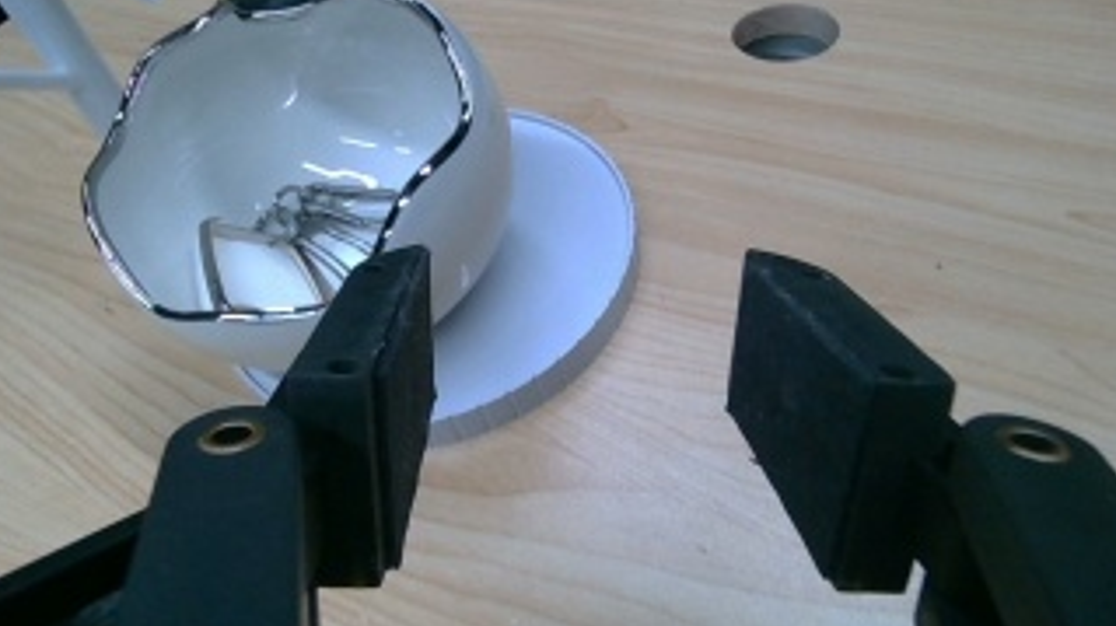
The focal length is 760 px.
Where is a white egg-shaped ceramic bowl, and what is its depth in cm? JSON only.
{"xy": [306, 152], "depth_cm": 29.6}
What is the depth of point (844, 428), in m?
0.078
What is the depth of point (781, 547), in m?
0.214
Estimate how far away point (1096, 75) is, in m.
0.310
